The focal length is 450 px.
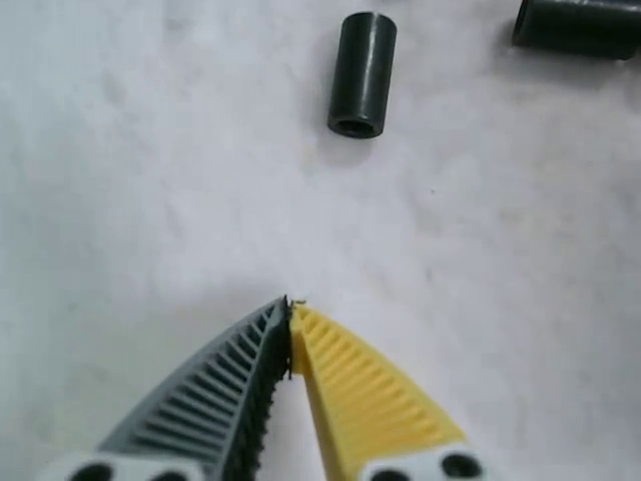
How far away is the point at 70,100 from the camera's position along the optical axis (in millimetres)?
162

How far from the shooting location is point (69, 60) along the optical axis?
164 mm

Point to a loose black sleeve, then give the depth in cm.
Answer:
(362, 72), 13.5 cm

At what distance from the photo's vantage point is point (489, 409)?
0.132 m

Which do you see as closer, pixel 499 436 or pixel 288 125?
pixel 499 436

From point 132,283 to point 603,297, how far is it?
146 mm

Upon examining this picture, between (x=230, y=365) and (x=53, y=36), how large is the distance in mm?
145

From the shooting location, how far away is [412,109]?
0.147 m

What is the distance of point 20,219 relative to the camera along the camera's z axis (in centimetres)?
15.8

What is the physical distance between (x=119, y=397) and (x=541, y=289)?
135 millimetres

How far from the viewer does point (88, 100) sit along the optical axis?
0.528 ft

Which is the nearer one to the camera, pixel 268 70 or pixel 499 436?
pixel 499 436

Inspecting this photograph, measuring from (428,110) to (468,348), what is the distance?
0.247ft

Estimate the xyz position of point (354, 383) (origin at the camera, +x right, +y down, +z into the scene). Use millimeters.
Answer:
(7, 31, 97)

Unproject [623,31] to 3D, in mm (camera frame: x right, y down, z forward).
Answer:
(86, -60, 128)

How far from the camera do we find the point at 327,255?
144mm

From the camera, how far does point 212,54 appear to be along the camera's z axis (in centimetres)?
15.8
